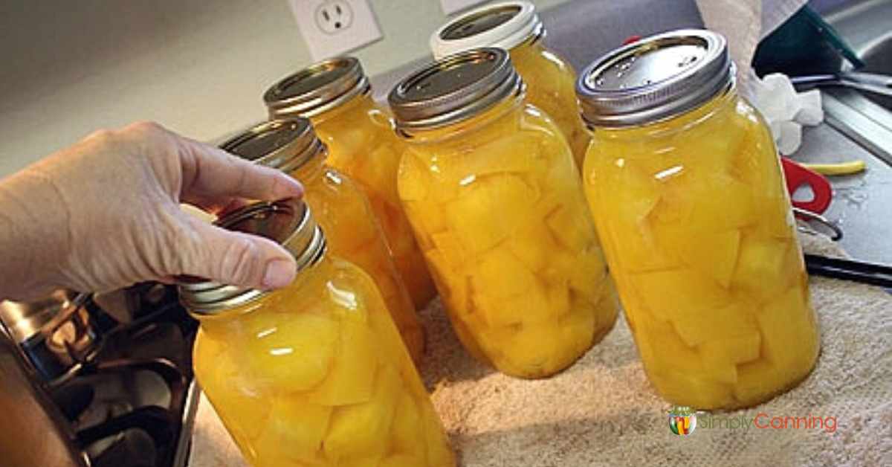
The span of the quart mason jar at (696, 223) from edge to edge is 3 inches.
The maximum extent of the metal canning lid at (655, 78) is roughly 3 inches.
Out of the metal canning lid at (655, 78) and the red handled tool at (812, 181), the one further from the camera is the red handled tool.
